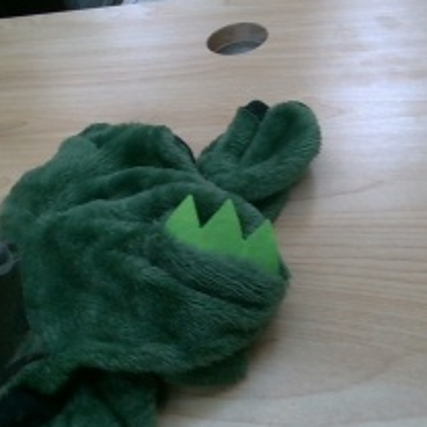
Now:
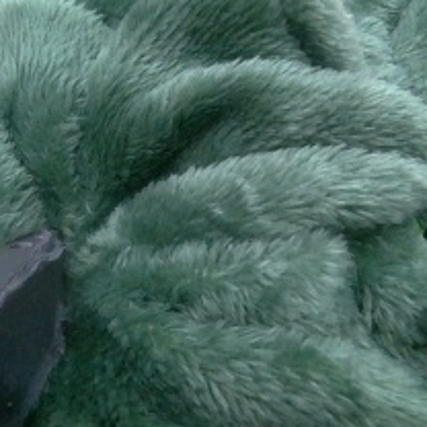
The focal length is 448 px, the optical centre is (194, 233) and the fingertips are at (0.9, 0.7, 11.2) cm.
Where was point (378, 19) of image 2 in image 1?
[232, 154]
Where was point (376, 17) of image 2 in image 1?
[231, 153]
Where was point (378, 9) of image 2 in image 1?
[233, 149]
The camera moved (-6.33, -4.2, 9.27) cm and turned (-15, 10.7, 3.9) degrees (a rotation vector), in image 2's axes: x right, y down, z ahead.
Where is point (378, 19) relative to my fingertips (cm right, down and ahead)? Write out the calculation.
In image 1: (232, 154)
Lens distortion: small
Without the rotation = (232, 154) rotated by (15, -10.7, -3.9) degrees = (137, 24)
Disparity in x = 137 - 378 = -241 px
Pixels from centre = 137 - 194 = -57 px
Depth = (focal length · move right - pixels from centre · move ahead) / disparity = (448 · (-6.33) - (-57) · 9.27) / (-241) = (-2835.84 - (-528.39)) / (-241) = -2307.45 / (-241) = 9.6 cm
Right of the camera = (x - centre x) · depth / focal length = (378 - 194) · 9.6 / 448 = 3.9 cm
Down from the camera = (y - centre y) · depth / focal length = (19 - 233) · 9.6 / 448 = -4.6 cm
From the fingertips = (right, down, depth) - fingertips = (3.9, -4.6, 9.6) - (0.9, 0.7, 11.2) = (3.0, -5.3, -1.6) cm
Would closing now pinch that exact spot? no
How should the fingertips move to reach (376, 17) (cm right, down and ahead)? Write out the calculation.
In image 1: (231, 153)
Lens distortion: small
Without the rotation = (231, 153) rotated by (15, -10.7, -3.9) degrees = (136, 23)
Disparity in x = 136 - 376 = -240 px
Pixels from centre = 136 - 194 = -58 px
Depth = (focal length · move right - pixels from centre · move ahead) / disparity = (448 · (-6.33) - (-58) · 9.27) / (-240) = (-2835.84 - (-537.66)) / (-240) = -2298.18 / (-240) = 9.6 cm
Right of the camera = (x - centre x) · depth / focal length = (376 - 194) · 9.6 / 448 = 3.9 cm
Down from the camera = (y - centre y) · depth / focal length = (17 - 233) · 9.6 / 448 = -4.6 cm
From the fingertips = (right, down, depth) - fingertips = (3.9, -4.6, 9.6) - (0.9, 0.7, 11.2) = (3.0, -5.3, -1.6) cm
Would closing now pinch that exact spot? no
